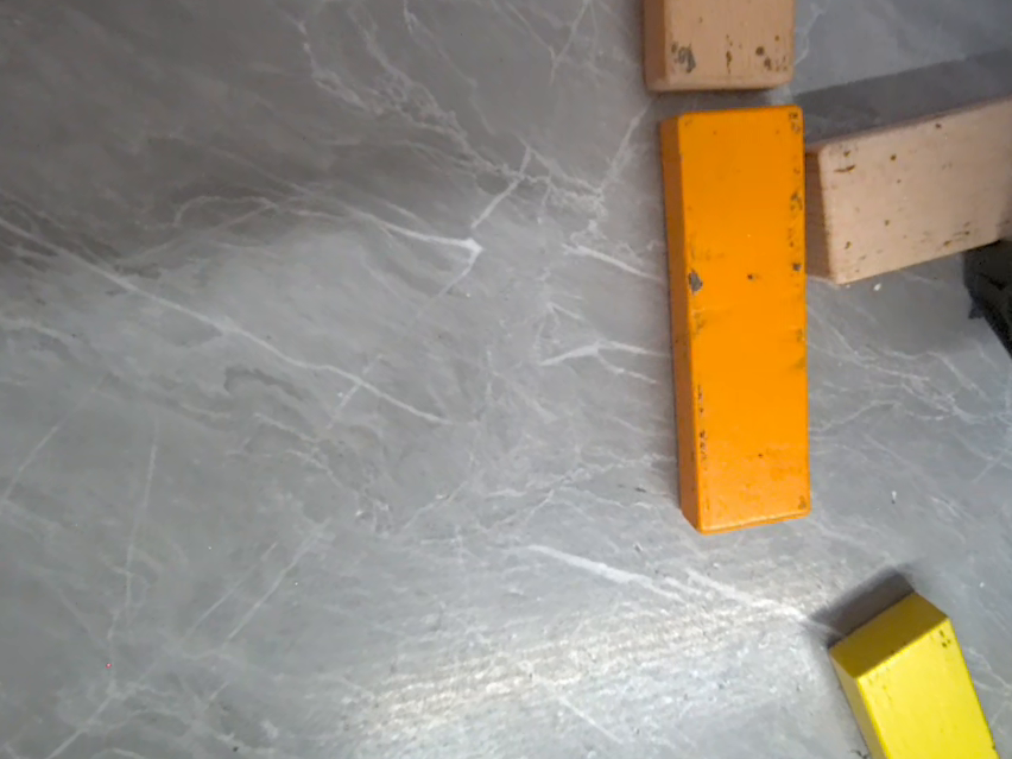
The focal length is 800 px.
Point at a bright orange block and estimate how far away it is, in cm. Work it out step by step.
Location: (726, 155)
Edges: (730, 111), (752, 523)
Apparent size = √((752 - 730)² + (523 - 111)²) = 413 px
Physical size ≈ 8.6 cm
Depth = focal length × physical size / apparent size = 800 × 8.6 / 413 = 16.7 cm
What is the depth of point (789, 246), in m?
0.174
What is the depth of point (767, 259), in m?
0.173
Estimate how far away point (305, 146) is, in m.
0.160
